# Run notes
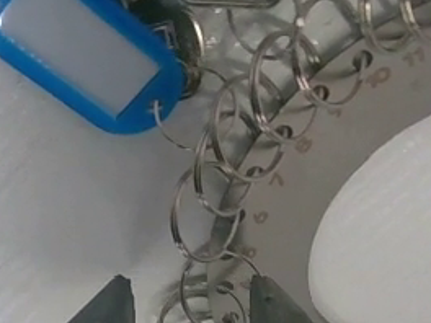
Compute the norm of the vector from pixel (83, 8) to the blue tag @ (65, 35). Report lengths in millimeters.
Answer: 6 millimetres
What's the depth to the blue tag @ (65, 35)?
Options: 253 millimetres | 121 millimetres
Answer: 121 millimetres
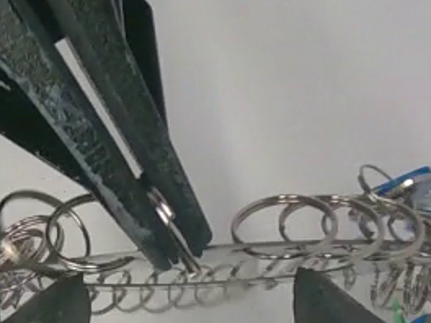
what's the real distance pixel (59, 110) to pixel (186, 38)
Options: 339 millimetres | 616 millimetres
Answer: 339 millimetres
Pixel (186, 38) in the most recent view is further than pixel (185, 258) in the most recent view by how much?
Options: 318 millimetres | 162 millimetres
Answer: 318 millimetres
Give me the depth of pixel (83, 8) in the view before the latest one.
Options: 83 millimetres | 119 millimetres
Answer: 119 millimetres
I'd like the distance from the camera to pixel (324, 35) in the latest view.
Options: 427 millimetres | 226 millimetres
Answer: 427 millimetres
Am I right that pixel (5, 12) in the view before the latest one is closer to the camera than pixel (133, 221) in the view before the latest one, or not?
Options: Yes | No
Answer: Yes
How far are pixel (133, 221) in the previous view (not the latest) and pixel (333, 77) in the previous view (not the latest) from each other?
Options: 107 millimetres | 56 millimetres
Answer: 56 millimetres
